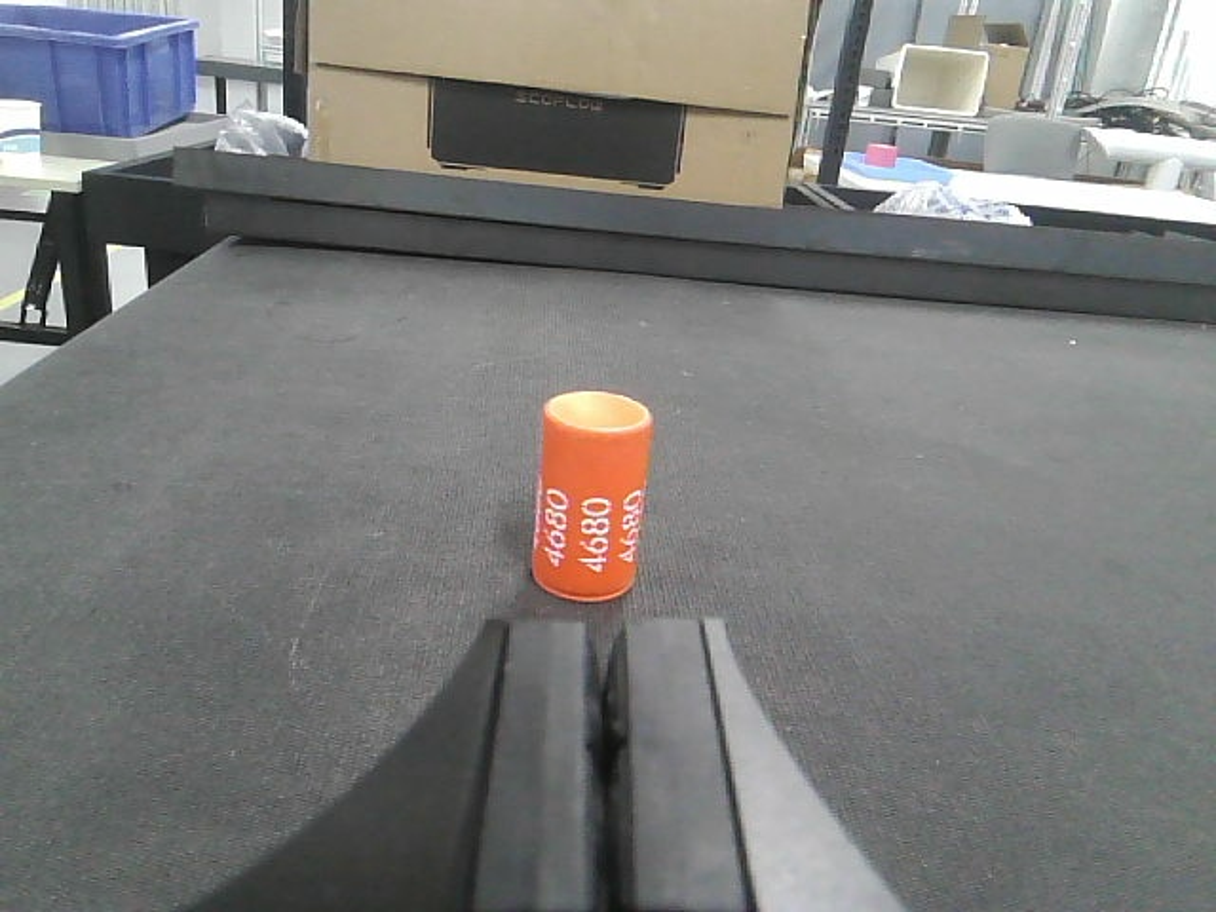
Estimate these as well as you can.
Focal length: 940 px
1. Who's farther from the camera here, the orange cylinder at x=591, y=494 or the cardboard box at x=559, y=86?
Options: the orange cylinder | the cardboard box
the cardboard box
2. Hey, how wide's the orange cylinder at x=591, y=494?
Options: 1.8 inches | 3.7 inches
1.8 inches
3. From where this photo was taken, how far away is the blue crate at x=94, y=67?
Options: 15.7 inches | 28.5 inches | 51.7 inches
51.7 inches
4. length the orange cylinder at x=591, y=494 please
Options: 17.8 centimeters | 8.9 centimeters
8.9 centimeters
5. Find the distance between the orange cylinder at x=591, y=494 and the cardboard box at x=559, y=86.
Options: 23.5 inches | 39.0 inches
23.5 inches
